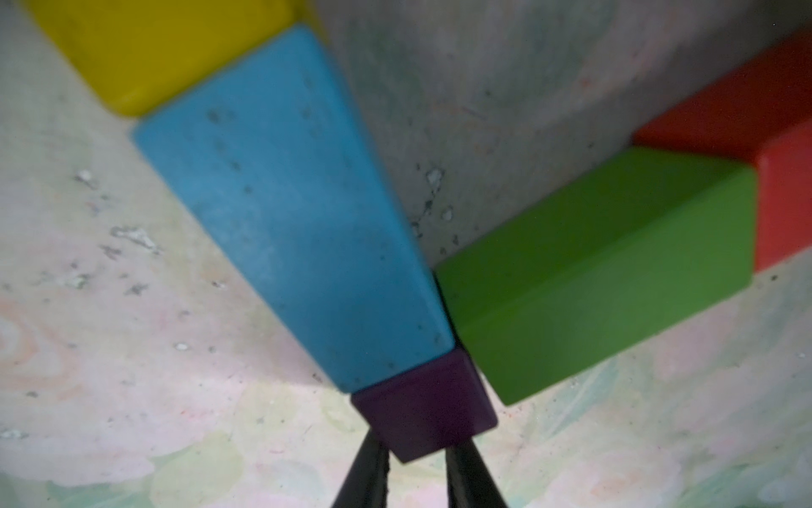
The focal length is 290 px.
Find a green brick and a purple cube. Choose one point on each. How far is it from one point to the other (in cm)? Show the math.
Green brick: pixel (630, 251), depth ≈ 5.7 cm
Purple cube: pixel (424, 409), depth ≈ 6.8 cm
Offset across the image ≈ 5.4 cm
Depth offset = 6.8 - 5.7 = 1.1 cm
Total distance = sqrt(offset across the image^2 + depth offset^2) = sqrt(5.4^2 + 1.1^2) = 5.5 cm
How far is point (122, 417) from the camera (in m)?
0.096
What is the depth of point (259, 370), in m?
0.094
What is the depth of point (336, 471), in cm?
12.4
